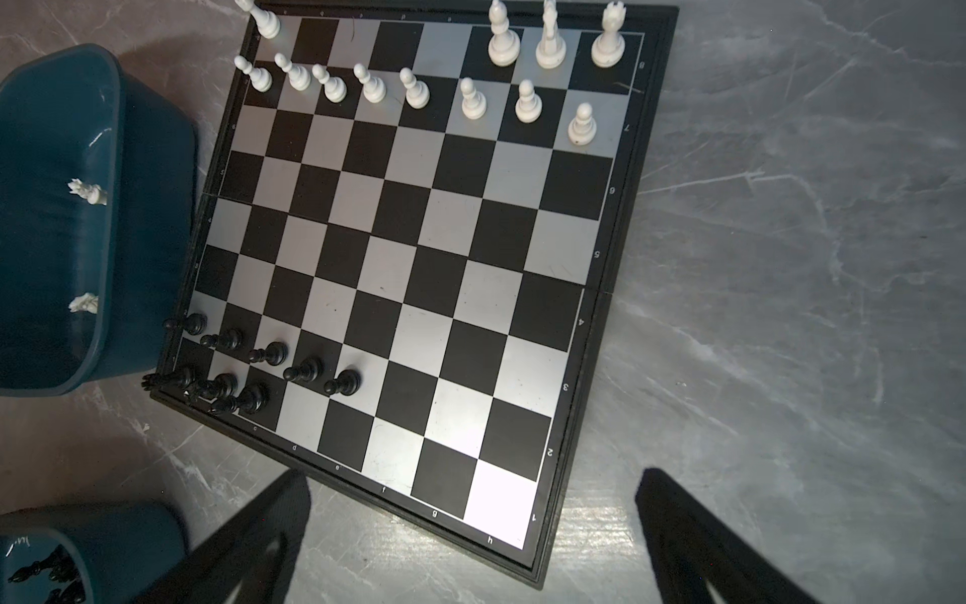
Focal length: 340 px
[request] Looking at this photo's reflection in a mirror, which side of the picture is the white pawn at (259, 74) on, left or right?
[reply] right
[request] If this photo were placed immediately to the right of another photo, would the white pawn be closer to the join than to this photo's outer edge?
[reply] yes
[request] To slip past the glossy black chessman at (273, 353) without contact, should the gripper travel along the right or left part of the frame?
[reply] right
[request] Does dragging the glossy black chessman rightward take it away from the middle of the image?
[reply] no
